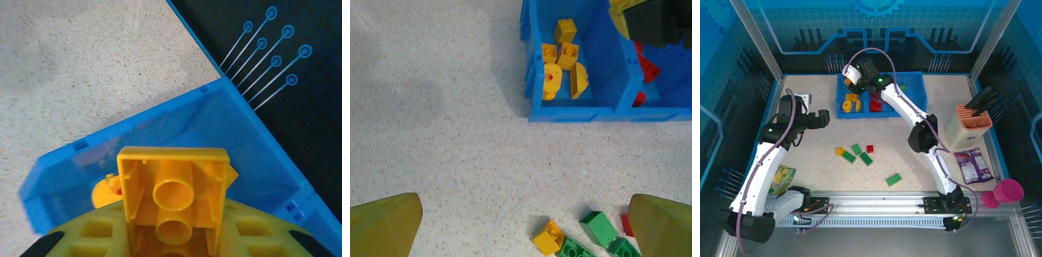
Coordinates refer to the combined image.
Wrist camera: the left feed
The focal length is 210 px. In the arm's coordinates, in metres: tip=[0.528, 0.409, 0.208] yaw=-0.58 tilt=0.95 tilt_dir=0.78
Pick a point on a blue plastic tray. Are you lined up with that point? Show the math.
Blue plastic tray: pixel (160, 128)
Where the gripper would land, going straight down: (174, 208)
Error right in the image ≈ 0.017 m (measured in the arm's xy plane; from this camera angle, the point appears left of the landing spot)
Error up in the image ≈ 0.096 m
Image right, in the arm's axes = (cos(yaw), sin(yaw)) = (cos(-0.58), sin(-0.58)) = (0.836, -0.548)
Image up, in the arm's axes = (-sin(yaw), cos(yaw)) = (0.548, 0.836)
Move = error right × image right + error up × image up = 0.017 × (0.836, -0.548) + 0.096 × (0.548, 0.836) = (0.067, 0.071) m
Target = tip + move = (0.528, 0.409) + (0.067, 0.071) = (0.595, 0.480) m
Length of the move = √(0.067² + 0.071²) = 0.098 m
Lined up (within 0.02 m)? 0.098 ≥ 0.02, so no
